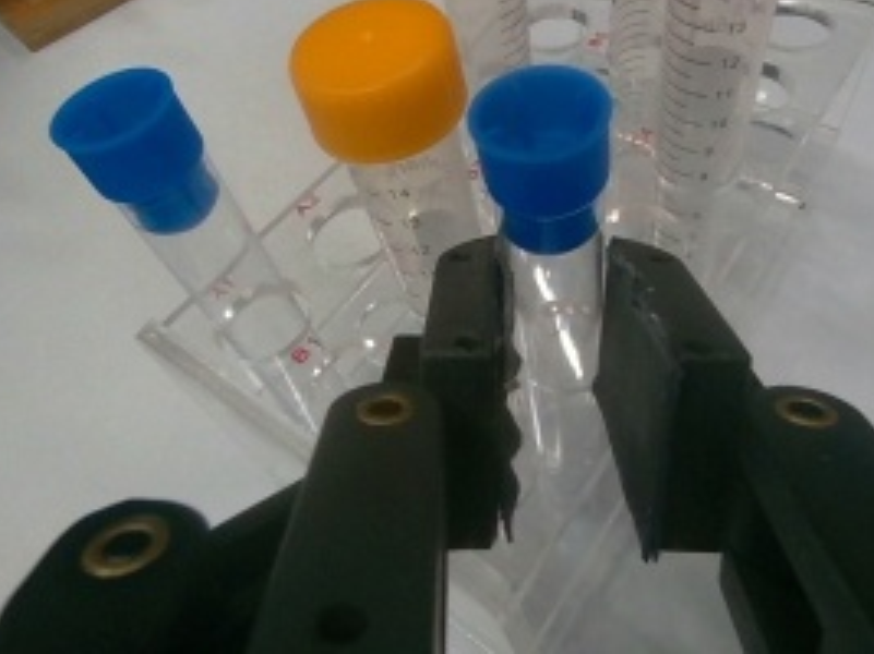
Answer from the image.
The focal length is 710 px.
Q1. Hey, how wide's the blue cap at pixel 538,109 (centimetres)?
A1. 1.2 centimetres

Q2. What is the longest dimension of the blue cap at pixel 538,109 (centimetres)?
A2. 2.0 centimetres

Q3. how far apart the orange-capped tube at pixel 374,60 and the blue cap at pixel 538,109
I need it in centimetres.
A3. 2.5 centimetres

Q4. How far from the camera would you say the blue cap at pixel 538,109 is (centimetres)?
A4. 6.8 centimetres

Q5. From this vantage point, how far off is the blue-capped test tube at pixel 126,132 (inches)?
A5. 3.5 inches

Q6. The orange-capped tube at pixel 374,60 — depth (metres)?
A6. 0.083 metres

